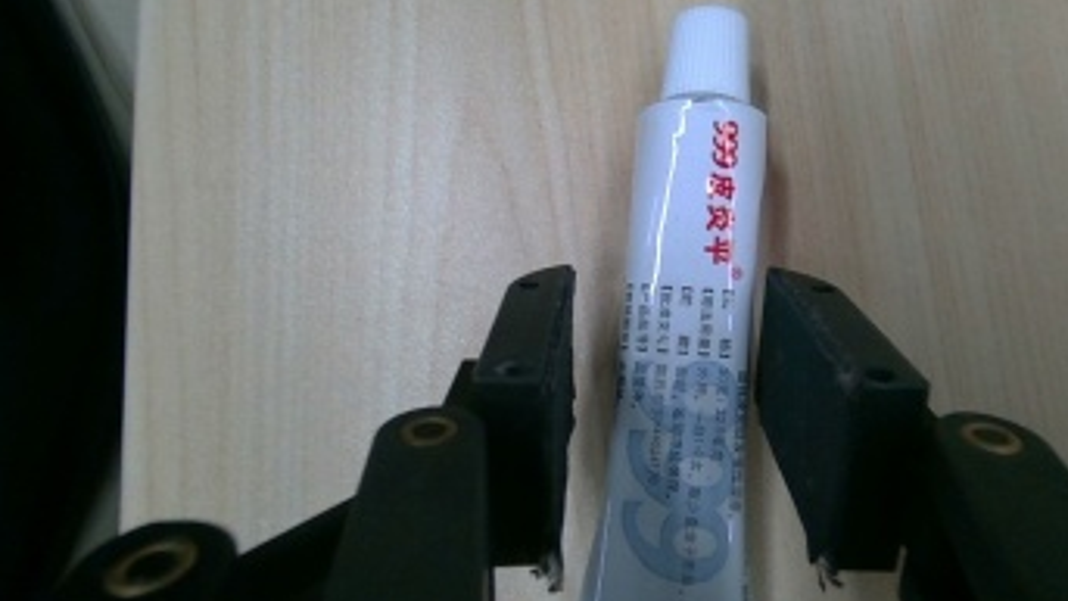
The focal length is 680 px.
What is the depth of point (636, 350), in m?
0.10
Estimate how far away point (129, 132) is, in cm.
23.3
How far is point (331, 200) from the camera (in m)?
0.13
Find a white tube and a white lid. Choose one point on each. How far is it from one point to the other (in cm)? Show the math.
White tube: at (667, 571), depth ≈ 9.9 cm
White lid: at (708, 38), depth ≈ 11.6 cm
Gap across the image ≈ 8.4 cm
Depth gap = 11.6 - 9.9 = 1.7 cm
Distance = √(gap across the image² + depth gap²) = √(8.4² + 1.7²) = 8.6 cm
